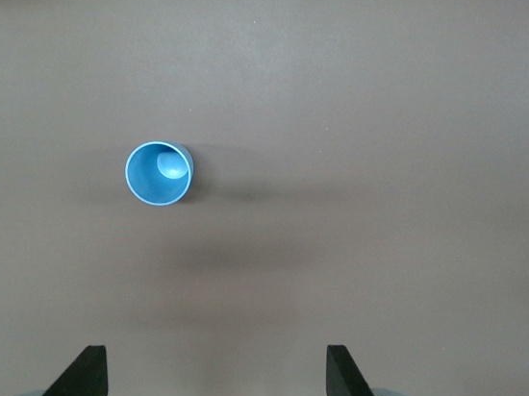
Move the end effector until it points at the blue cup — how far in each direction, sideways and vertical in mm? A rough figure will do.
left by 108, then up by 97
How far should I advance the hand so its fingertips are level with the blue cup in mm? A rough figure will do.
386
